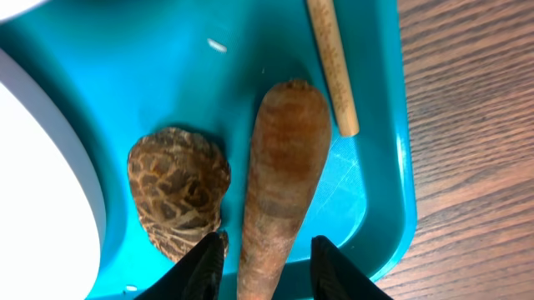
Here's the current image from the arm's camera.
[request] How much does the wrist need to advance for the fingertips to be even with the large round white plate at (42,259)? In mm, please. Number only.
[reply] 27
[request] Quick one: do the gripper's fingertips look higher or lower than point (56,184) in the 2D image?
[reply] lower
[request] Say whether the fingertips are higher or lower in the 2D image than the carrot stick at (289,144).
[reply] lower
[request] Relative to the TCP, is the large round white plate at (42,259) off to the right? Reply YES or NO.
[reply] NO
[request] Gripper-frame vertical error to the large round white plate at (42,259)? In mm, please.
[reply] 38 down
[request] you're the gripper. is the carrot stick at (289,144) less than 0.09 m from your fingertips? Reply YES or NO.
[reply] YES
